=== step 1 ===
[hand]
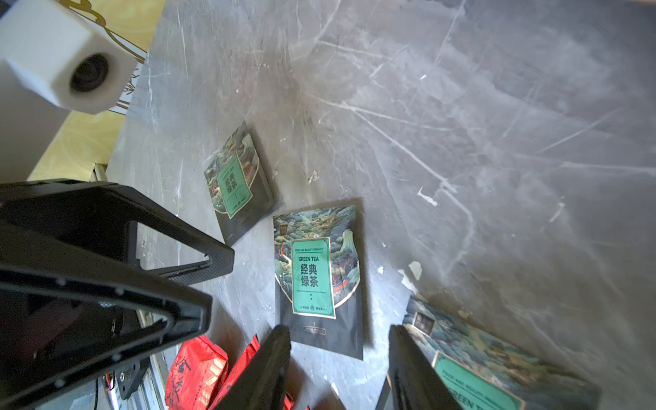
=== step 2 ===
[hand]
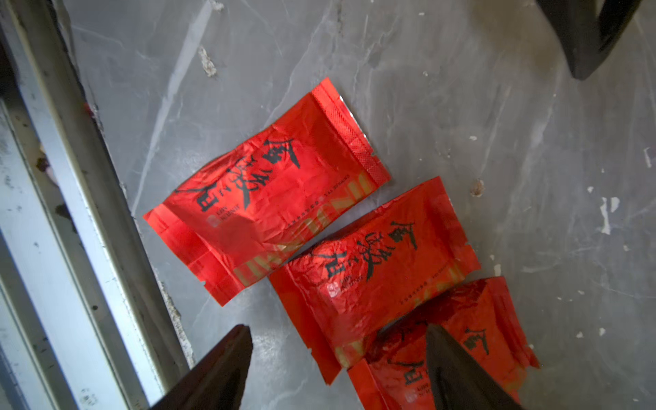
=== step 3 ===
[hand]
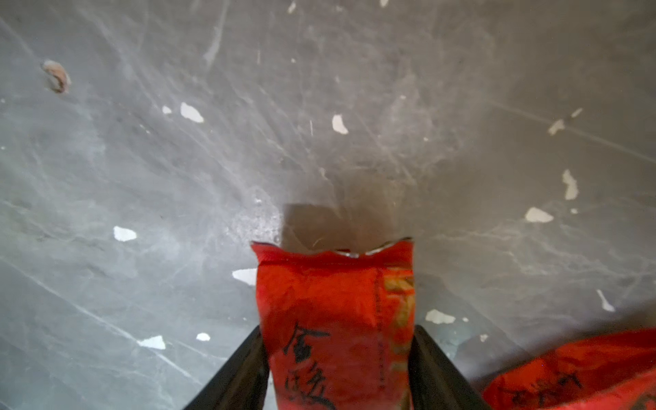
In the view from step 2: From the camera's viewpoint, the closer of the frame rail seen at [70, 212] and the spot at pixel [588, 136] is the frame rail seen at [70, 212].
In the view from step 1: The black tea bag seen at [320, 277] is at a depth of 16.8 cm.
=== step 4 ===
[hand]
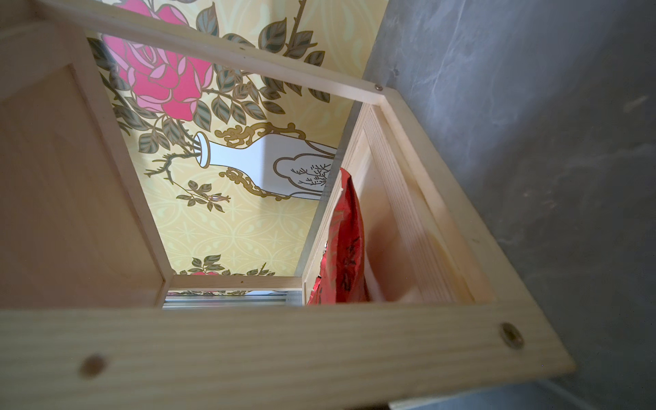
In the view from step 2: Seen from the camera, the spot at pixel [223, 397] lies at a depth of 8.1 cm.
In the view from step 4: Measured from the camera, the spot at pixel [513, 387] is 8.6 cm away.
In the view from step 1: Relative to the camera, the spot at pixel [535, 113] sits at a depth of 11.3 cm.
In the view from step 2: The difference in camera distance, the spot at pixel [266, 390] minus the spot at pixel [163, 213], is 2.3 cm.
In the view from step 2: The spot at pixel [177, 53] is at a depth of 12.2 cm.
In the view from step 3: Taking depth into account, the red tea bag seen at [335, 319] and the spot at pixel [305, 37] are 8.7 cm apart.
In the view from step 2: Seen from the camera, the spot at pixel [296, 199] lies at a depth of 10.8 cm.
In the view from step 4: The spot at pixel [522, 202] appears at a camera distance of 9.0 cm.
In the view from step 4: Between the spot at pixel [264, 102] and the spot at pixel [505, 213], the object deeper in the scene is the spot at pixel [264, 102].
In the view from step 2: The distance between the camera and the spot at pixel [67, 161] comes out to 11.6 cm.
